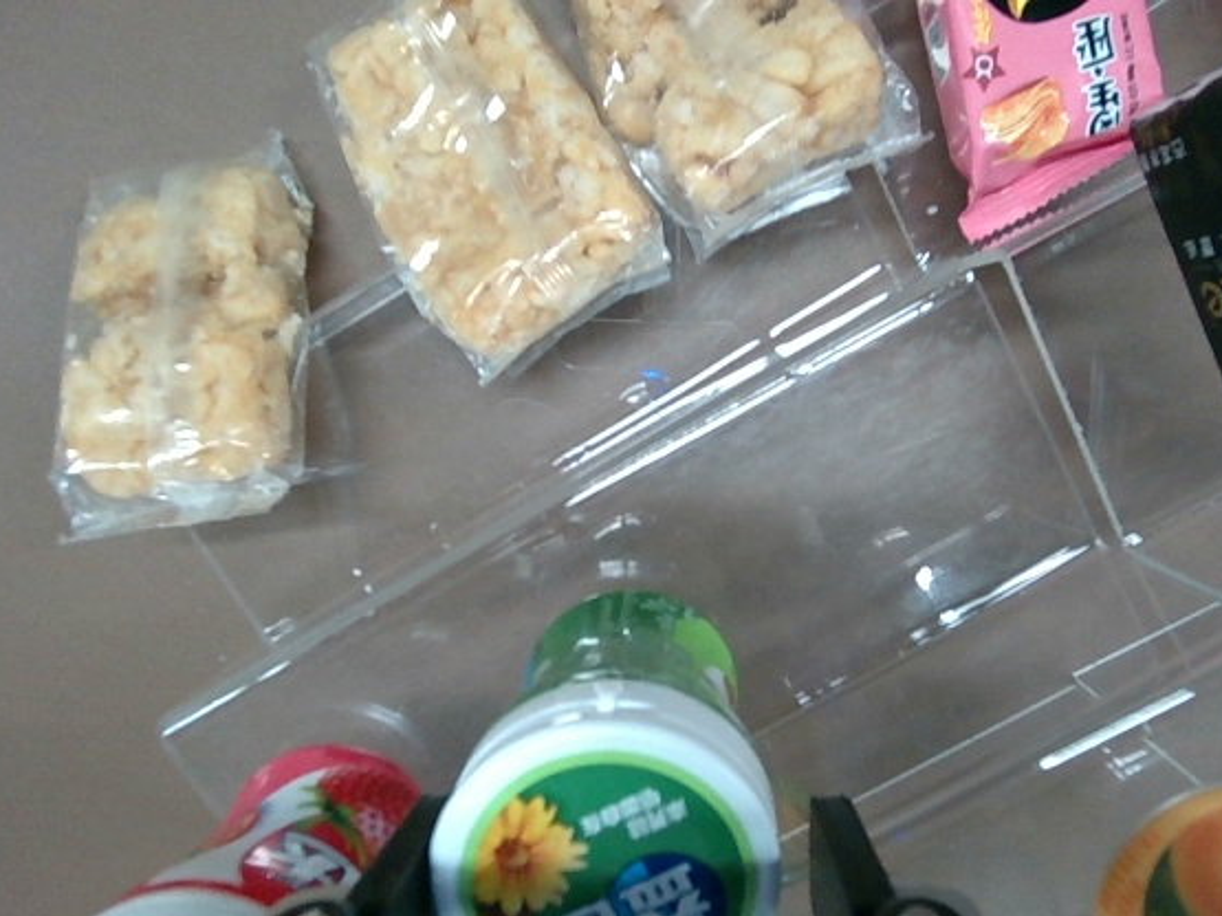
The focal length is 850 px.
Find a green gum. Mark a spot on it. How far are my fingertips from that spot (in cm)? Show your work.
Where the fingertips would meet: pixel (641, 821), depth ≈ 15.5 cm
Green gum: pixel (608, 846), depth ≈ 12.9 cm
Forward = object depth - fingertip depth = 12.9 - 15.5 = -2.6 cm
Right of the fingertips ≈ -0.3 cm
Down from the fingertips ≈ -0.5 cm
Total distance = √(forward² + right² + down²) = √((-2.6)² + (-0.3)² + (-0.5)²) = 2.7 cm
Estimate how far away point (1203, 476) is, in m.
0.286
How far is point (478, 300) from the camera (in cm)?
23.4
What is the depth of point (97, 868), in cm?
31.3
